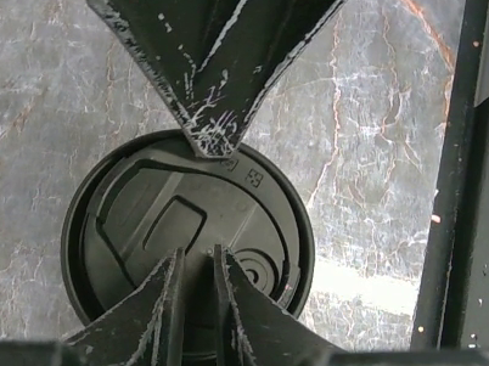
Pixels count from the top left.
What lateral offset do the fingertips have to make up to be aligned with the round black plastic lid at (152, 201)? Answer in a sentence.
Centering the tool tip on the round black plastic lid calls for a sideways translation of 1.5 cm to the left.

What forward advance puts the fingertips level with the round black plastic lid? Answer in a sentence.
For the fingertips to be even with the round black plastic lid, the arm must advance 1.7 cm.

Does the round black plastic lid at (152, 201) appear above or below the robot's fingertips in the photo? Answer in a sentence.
The round black plastic lid at (152, 201) appears above the robot's fingertips in the photo.

